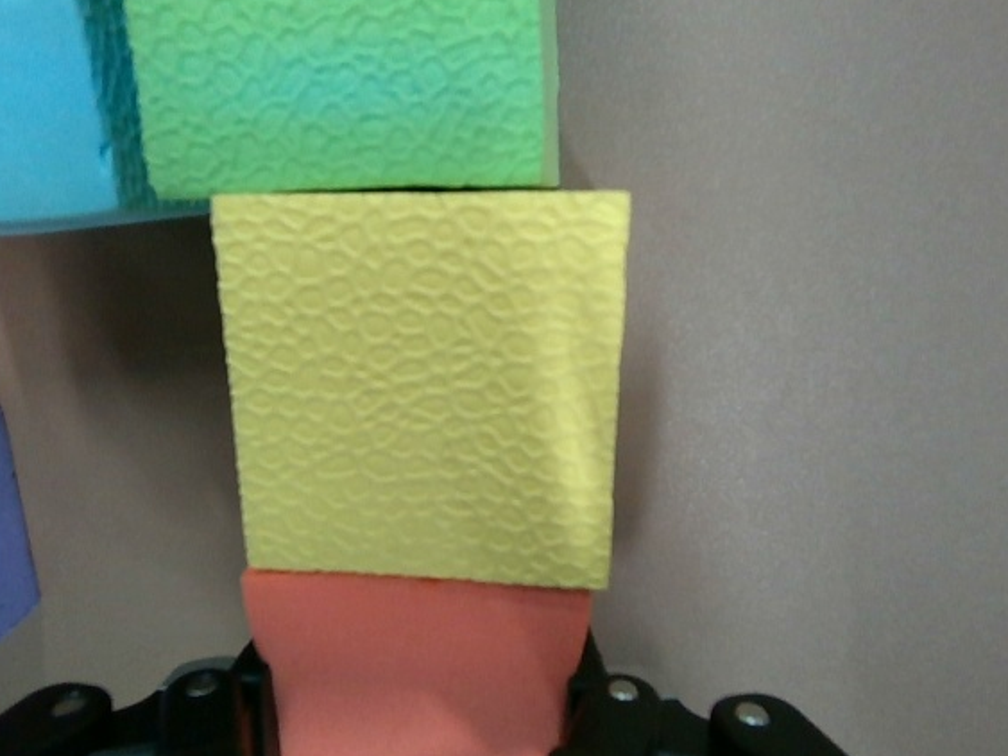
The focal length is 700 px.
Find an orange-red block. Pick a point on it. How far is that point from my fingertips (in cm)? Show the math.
Where the fingertips would meet: at (432, 648), depth ≈ 16.4 cm
Orange-red block: at (416, 681), depth ≈ 11.9 cm
Ahead = object depth − fingertip depth = 11.9 − 16.4 = -4.5 cm
Right of the fingertips ≈ 0.0 cm
Down from the fingertips ≈ -1.1 cm
Straight-line distance = √(ahead² + right² + down²) = √((-4.5)² + 0.0² + (-1.1)²) = 4.6 cm
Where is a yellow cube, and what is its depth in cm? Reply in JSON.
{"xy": [419, 387], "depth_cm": 10.1}
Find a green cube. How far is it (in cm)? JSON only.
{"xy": [337, 67], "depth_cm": 9.6}
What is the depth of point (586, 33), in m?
0.14
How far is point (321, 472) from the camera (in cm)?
10.7
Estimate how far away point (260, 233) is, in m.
0.10
